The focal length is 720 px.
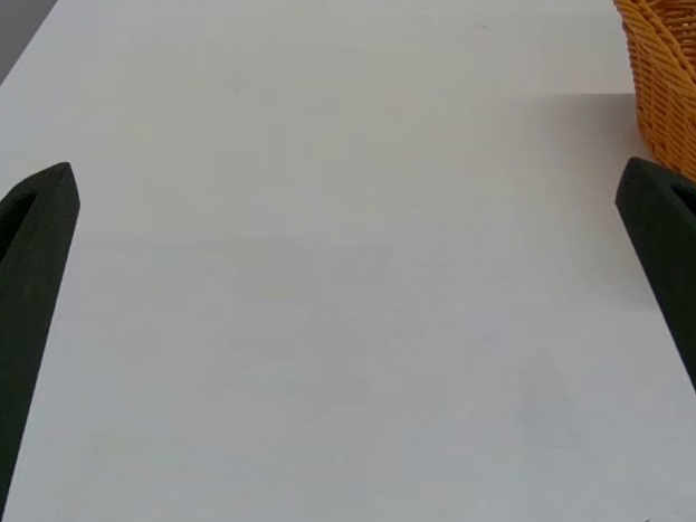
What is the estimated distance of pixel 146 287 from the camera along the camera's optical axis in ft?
1.23

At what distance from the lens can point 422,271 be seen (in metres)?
0.39

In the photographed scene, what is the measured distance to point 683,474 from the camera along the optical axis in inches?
12.32

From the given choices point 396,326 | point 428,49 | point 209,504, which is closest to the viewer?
point 209,504

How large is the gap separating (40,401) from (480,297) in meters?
0.22

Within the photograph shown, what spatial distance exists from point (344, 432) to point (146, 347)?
0.345 feet

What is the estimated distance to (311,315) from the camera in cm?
36.6

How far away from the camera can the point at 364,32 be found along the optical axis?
1.892 ft

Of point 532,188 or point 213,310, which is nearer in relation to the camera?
point 213,310

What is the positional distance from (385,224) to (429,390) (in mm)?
114

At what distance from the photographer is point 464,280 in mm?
387

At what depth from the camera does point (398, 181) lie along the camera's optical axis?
444mm

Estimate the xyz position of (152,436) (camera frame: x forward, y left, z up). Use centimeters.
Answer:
(31.3, 8.5, -7.6)

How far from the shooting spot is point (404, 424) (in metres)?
0.32

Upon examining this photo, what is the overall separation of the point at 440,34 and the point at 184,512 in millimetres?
430

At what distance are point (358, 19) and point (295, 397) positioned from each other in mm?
372

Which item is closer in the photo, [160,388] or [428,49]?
[160,388]

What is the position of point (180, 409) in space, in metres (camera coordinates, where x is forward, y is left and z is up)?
(0.324, 0.075, -0.066)

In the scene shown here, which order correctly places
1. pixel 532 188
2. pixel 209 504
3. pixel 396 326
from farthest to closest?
pixel 532 188
pixel 396 326
pixel 209 504

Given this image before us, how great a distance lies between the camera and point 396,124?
488 mm

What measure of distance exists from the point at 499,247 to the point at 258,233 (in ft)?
0.44

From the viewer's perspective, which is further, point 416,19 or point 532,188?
point 416,19

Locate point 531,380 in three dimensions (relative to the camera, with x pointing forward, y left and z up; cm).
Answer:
(34.4, -8.4, -5.5)
